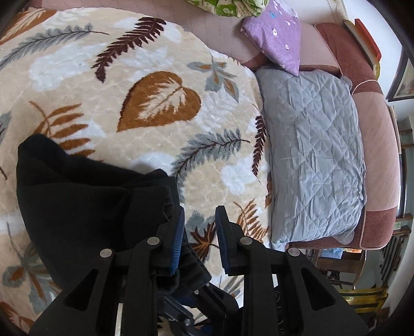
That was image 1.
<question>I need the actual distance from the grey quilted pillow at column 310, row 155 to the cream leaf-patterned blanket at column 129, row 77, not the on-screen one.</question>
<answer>Around 18.2 in.</answer>
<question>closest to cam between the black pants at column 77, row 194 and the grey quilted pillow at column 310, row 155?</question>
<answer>The black pants are the nearer one.</answer>
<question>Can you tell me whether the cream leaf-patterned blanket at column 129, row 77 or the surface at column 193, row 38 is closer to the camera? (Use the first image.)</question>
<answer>The cream leaf-patterned blanket at column 129, row 77 is nearer.</answer>
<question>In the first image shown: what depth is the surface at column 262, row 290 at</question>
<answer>Roughly 1.7 in from the viewpoint.</answer>
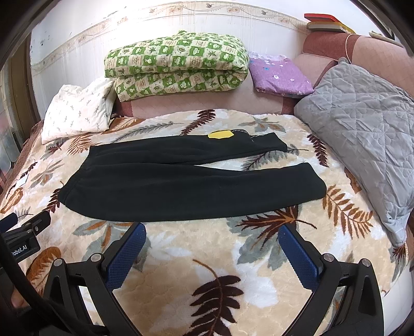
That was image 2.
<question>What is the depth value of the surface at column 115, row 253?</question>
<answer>I'd estimate 2.7 in.</answer>
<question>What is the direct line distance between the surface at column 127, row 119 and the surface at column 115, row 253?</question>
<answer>The distance is about 23.4 in.</answer>
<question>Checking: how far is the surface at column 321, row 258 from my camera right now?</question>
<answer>That's 2.5 in.</answer>
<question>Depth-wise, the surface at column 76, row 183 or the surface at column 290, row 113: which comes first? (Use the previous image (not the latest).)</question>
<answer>the surface at column 76, row 183</answer>
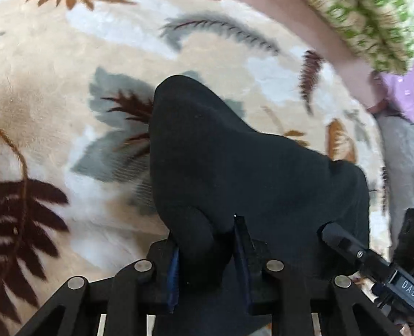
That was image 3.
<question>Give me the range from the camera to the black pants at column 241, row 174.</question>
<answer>Close to 4.8 in.</answer>
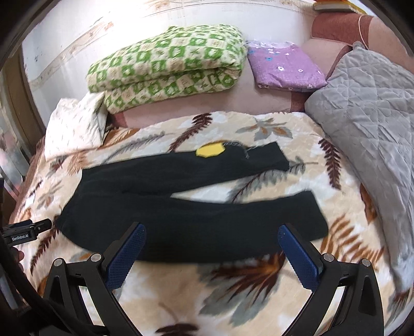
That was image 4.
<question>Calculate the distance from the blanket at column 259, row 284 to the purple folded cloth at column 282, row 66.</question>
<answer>About 23.5 in, straight-line.</answer>
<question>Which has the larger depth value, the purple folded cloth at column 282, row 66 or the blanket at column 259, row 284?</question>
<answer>I'd go with the purple folded cloth.</answer>
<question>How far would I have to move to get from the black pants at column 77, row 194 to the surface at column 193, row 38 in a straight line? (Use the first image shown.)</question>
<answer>My estimate is 15.3 in.</answer>
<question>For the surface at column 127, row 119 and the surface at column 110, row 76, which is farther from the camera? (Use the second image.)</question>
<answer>Probably the surface at column 127, row 119.</answer>
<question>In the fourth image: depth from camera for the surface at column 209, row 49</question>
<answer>About 11.7 in.</answer>
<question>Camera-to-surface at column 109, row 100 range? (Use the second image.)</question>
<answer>18.6 in from the camera.</answer>
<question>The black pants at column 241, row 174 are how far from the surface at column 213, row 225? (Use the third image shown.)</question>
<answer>Straight line: 1.3 in.</answer>
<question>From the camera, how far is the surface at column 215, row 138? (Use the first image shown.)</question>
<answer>11.9 in from the camera.</answer>
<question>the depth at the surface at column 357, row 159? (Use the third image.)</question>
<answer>It's about 15.5 in away.</answer>
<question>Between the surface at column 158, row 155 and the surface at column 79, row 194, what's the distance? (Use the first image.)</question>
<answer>About 5.0 in.</answer>
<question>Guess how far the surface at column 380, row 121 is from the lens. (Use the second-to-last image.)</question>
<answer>I'd say 22.0 in.</answer>
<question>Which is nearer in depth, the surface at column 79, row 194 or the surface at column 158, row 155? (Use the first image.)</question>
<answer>The surface at column 79, row 194 is nearer.</answer>
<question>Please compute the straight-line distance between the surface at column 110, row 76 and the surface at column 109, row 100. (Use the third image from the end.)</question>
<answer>Somewhere around 4.8 in.</answer>
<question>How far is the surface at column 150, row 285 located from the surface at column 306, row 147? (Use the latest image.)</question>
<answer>Just about 17.4 in.</answer>
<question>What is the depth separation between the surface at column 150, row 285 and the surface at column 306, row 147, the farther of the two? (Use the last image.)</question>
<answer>About 6.7 in further away.</answer>
